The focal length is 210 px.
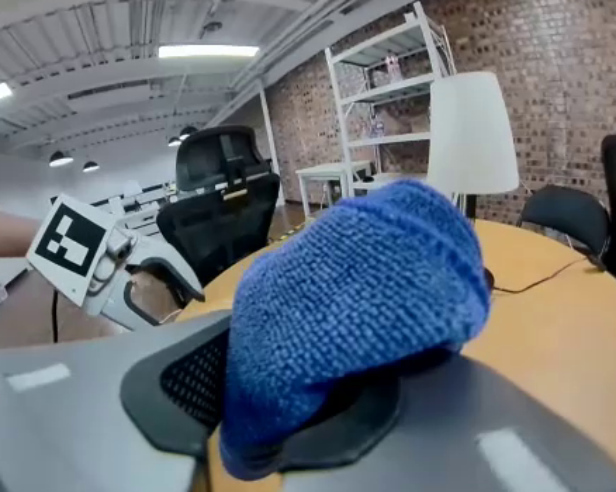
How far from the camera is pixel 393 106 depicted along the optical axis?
6.215ft

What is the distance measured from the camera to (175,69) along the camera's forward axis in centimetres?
203.3

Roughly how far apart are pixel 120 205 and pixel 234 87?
3.166 metres

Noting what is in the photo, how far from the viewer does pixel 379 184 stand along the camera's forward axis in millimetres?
1886

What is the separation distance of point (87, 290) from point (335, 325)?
0.747ft

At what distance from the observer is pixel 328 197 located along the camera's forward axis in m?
3.197

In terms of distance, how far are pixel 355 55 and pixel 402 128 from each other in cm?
88.0

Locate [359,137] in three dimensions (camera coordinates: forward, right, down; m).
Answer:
(2.359, 0.662, -1.292)

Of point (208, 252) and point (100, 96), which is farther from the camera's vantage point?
point (100, 96)

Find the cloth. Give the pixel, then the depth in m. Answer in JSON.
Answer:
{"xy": [357, 290], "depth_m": 0.060}

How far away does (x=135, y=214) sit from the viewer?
5.762 feet

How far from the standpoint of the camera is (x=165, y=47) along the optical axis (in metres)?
1.171

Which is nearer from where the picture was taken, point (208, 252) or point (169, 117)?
point (208, 252)

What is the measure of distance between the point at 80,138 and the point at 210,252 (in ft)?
16.511

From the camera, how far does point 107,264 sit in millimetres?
152

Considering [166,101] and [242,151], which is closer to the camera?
[242,151]

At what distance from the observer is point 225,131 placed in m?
0.566

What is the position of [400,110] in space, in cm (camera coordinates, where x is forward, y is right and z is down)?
(186.8, 100.6, -134.1)
